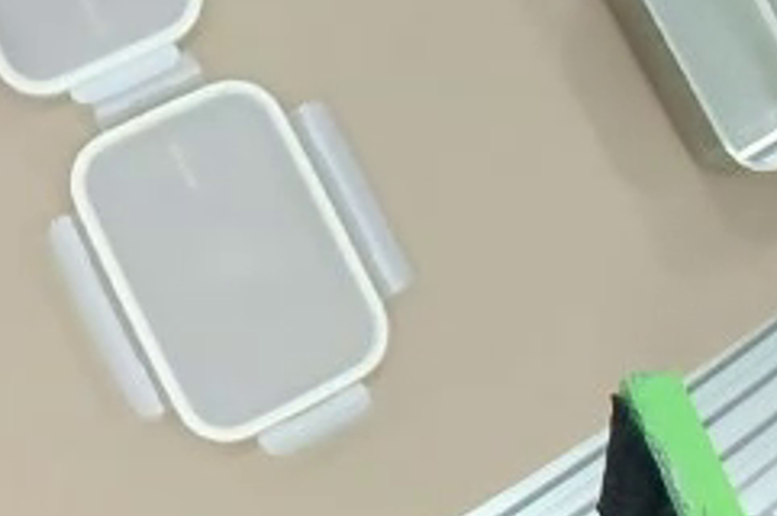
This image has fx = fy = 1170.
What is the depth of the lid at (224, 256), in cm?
66.3
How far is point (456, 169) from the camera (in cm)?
68.7
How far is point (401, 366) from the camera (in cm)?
65.2
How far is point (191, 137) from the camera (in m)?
0.665
